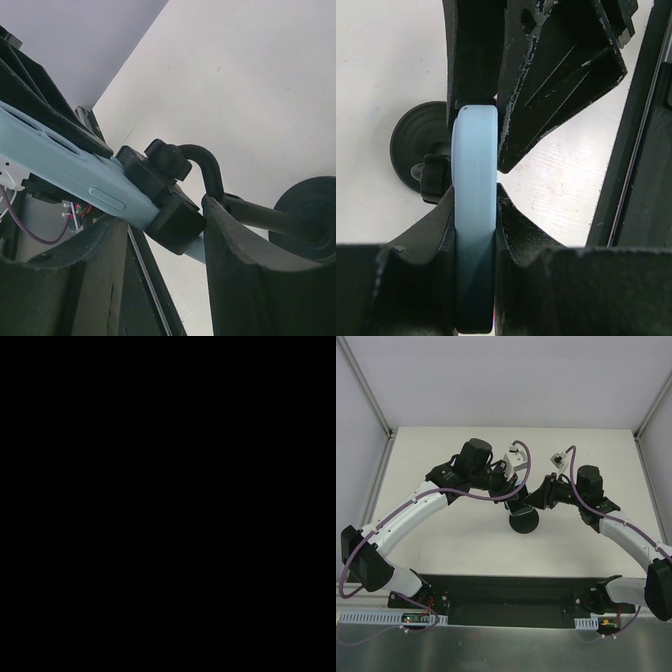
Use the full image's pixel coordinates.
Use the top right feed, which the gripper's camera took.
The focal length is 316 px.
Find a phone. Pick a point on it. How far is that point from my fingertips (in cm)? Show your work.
Where the fingertips would meet: at (477, 189), depth ~ 14.9 cm
Phone: at (473, 196), depth ~ 9.2 cm
Forward = object depth - fingertip depth = 9.2 - 14.9 = -5.7 cm
Right of the fingertips ~ 0.0 cm
Down from the fingertips ~ -0.5 cm
Distance = sqrt(forward**2 + right**2 + down**2) = sqrt((-5.7)**2 + 0.0**2 + (-0.5)**2) = 5.7 cm
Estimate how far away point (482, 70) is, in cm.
18.0
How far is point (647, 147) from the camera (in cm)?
41.3
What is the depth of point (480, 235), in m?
0.09
